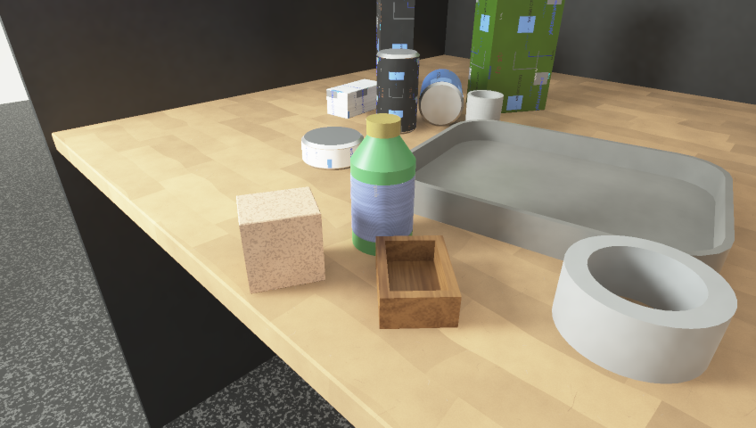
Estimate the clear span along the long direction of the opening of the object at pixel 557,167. Roughly 32.1 centimetres.
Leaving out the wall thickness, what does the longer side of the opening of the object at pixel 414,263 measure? Roughly 6.9 centimetres.
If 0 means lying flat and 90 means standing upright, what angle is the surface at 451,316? Roughly 90°.
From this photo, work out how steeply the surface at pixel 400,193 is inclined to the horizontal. Roughly 90°.
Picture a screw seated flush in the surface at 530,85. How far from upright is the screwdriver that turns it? Roughly 90°.
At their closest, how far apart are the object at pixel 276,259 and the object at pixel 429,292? Roughly 4.4 centimetres.
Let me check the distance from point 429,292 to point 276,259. Roughly 12.6 centimetres.
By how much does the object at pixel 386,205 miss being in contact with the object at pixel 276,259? Roughly 3.8 centimetres.
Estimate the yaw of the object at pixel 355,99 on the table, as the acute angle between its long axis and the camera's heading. Roughly 38°.
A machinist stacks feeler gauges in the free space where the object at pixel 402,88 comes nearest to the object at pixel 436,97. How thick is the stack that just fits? Roughly 0.8 centimetres.
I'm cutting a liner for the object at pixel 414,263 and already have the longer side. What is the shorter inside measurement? Roughly 4.4 centimetres.
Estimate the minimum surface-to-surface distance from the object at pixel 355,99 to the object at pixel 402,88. Roughly 6.5 centimetres.
